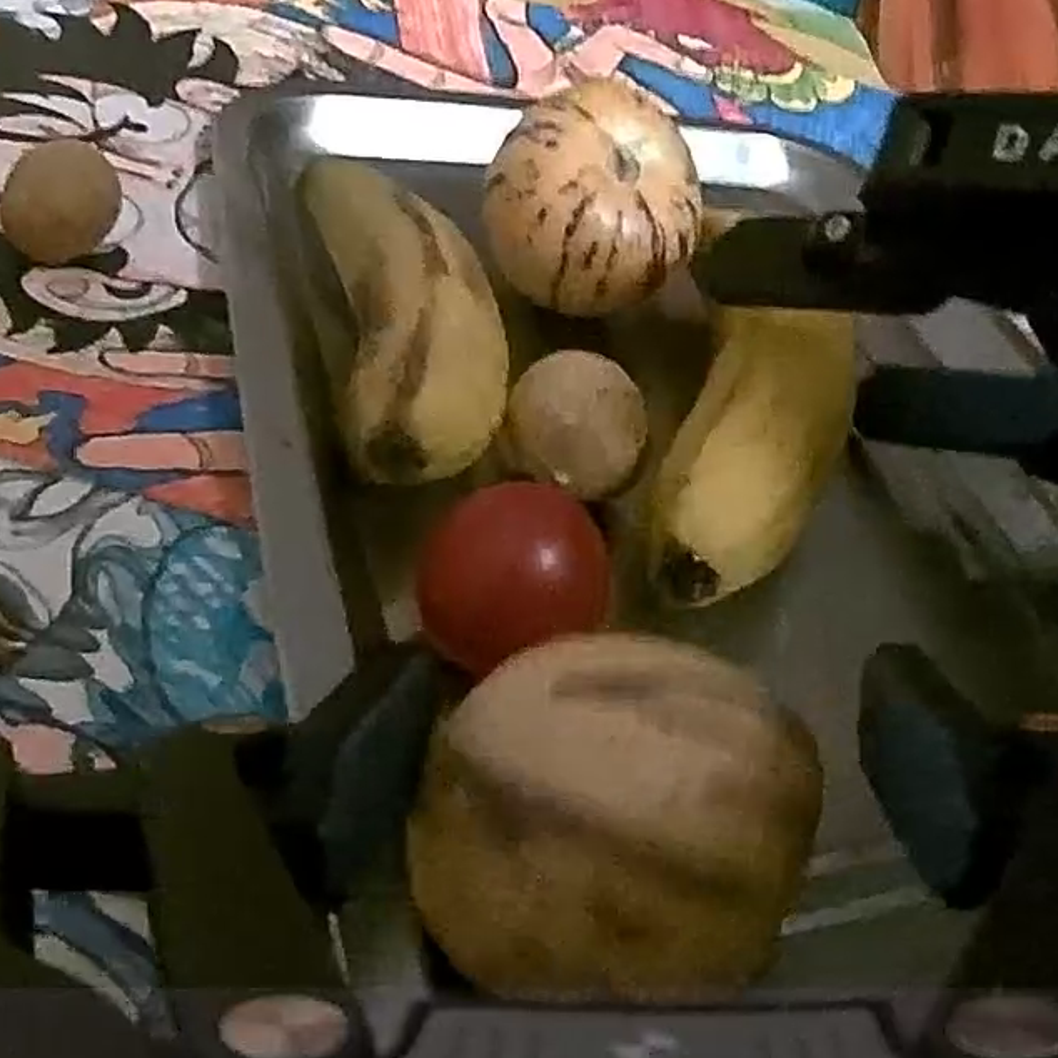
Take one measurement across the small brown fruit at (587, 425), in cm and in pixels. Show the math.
Real span ≈ 2.7 cm
Endpoints: (510, 395), (647, 449)
Span in the image = √((647 − 510)² + (449 − 395)²) = 147 px
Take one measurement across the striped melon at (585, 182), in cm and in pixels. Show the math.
Real span ≈ 5.3 cm
Endpoints: (559, 88), (623, 313)
Span in the image = √((623 − 559)² + (313 − 88)²) = 234 px
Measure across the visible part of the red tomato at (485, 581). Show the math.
Real span ≈ 3.1 cm
Endpoints: (419, 611), (599, 531)
Span in the image = √((599 − 419)² + (611 − 531)²) = 197 px
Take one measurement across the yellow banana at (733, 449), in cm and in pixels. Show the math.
Real span ≈ 2.8 cm
Endpoints: (680, 424), (820, 491)
Span in the image = √((820 − 680)² + (491 − 424)²) = 155 px
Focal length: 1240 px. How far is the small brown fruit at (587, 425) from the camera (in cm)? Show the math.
Depth = focal length × real span / span in the image = 1240 × 2.7 / 147 = 22.8 cm
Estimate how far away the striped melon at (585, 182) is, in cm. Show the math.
Depth = focal length × real span / span in the image = 1240 × 5.3 / 234 = 28.1 cm
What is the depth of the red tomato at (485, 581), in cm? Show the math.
Depth = focal length × real span / span in the image = 1240 × 3.1 / 197 = 19.5 cm
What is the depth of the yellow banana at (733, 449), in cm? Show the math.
Depth = focal length × real span / span in the image = 1240 × 2.8 / 155 = 22.4 cm
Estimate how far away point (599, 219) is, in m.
0.267
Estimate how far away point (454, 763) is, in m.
0.133
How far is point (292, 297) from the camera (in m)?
0.249
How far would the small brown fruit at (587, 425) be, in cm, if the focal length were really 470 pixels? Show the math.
Depth = focal length × real span / span in the image = 470 × 2.7 / 147 = 8.6 cm
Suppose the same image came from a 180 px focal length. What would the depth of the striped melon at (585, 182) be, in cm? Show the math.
Depth = focal length × real span / span in the image = 180 × 5.3 / 234 = 4.1 cm
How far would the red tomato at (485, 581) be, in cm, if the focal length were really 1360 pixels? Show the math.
Depth = focal length × real span / span in the image = 1360 × 3.1 / 197 = 21.4 cm
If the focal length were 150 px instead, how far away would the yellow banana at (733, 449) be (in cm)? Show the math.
Depth = focal length × real span / span in the image = 150 × 2.8 / 155 = 2.7 cm
